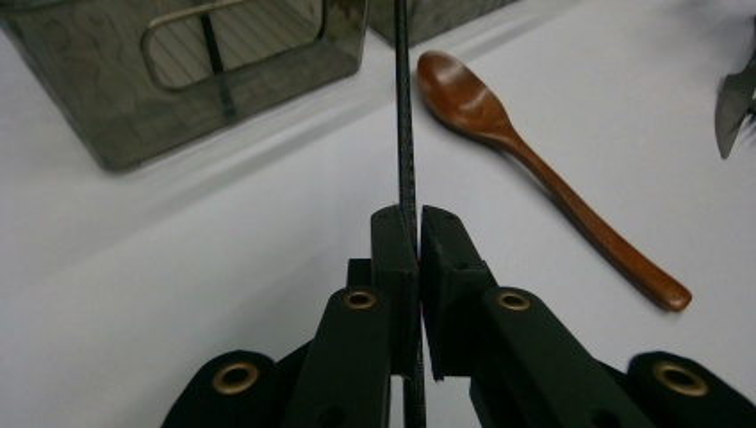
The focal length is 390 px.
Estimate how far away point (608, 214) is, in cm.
20.8
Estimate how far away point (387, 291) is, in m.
0.078
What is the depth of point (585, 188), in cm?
21.6
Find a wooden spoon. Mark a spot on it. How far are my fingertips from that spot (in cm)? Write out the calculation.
Where the fingertips would meet: pixel (411, 239), depth ≈ 11.4 cm
Wooden spoon: pixel (535, 168), depth ≈ 20.5 cm
Ahead = object depth - fingertip depth = 20.5 - 11.4 = 9.1 cm
Right of the fingertips ≈ 7.4 cm
Down from the fingertips ≈ -3.2 cm
Distance = √(ahead² + right² + down²) = √(9.1² + 7.4² + (-3.2)²) = 12.2 cm
